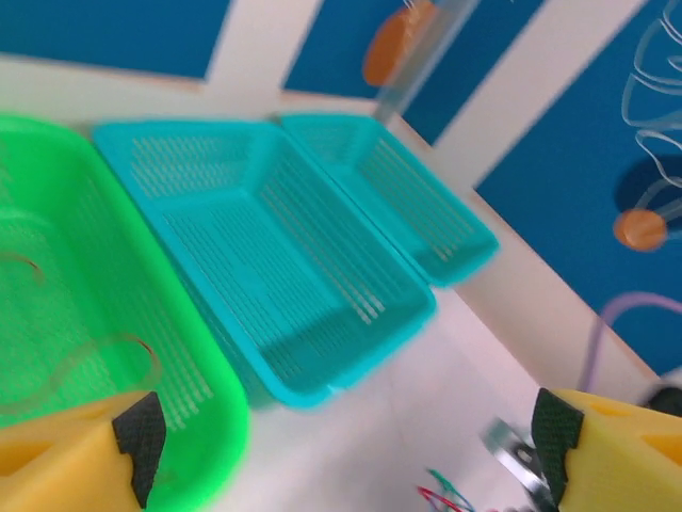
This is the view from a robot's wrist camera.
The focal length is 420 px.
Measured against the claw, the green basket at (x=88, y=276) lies left.
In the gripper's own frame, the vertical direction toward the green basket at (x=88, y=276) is down.
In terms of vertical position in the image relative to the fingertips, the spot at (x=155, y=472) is further down.
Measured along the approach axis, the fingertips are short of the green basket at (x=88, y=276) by 11 inches.
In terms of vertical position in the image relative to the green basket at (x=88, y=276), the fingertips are further down.
